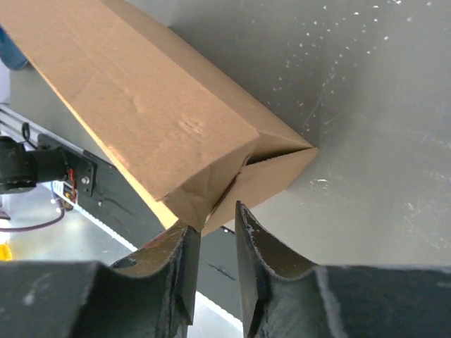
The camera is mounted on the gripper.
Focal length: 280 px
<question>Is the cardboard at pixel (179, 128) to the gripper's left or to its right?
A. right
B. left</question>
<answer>B</answer>
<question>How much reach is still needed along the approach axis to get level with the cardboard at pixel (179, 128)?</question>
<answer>0.009 m.</answer>
